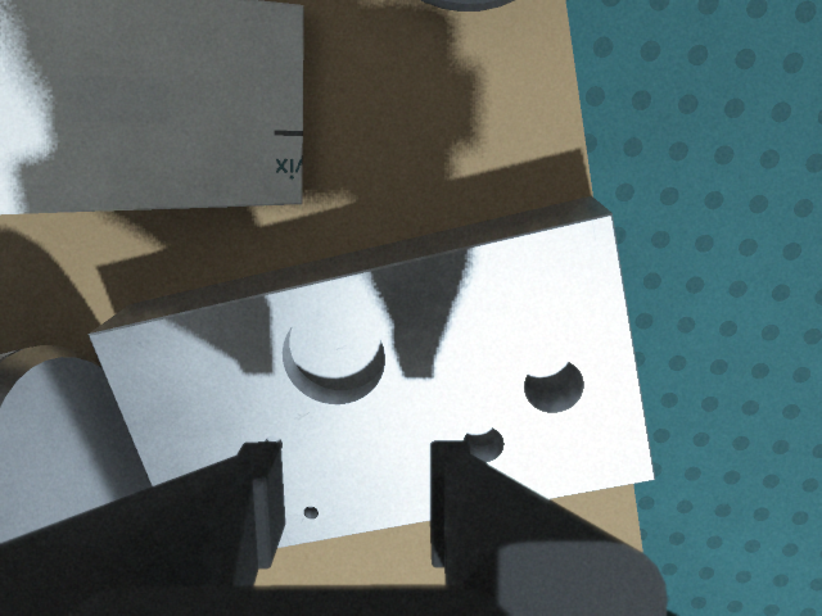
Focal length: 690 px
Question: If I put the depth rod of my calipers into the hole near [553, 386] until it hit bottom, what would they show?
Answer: 0.4 in

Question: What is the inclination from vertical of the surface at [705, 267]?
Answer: 90 degrees

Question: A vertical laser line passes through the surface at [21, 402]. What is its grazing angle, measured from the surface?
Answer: 0 degrees

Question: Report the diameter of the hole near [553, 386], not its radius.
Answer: 0.6 in

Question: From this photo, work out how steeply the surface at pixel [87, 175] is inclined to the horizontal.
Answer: 31 degrees

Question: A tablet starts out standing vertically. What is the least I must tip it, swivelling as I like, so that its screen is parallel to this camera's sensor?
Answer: 71 degrees

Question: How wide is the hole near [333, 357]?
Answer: 1.0 in

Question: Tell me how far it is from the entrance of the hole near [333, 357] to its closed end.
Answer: 0.3 in

